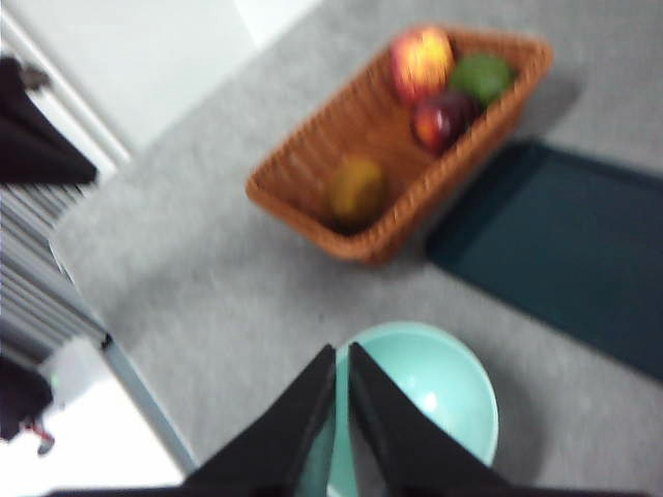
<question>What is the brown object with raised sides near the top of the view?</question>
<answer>It is a basket.</answer>
<question>Estimate the camera's range to the yellowish fruit at (357,191). Report lengths in centimeters.</question>
<answer>44.2 centimeters</answer>
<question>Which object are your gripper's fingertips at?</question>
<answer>The light teal bowl</answer>
<question>farther from camera: the green fruit at (482,76) than the spot at (363,105)?</question>
<answer>No</answer>
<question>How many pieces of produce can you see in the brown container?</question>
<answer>There are four pieces of produce in it.</answer>
<question>How much deeper does the spot at (91,136) sit in the image than the spot at (462,185)? Report lengths in centimeters.</question>
<answer>85.1 centimeters</answer>
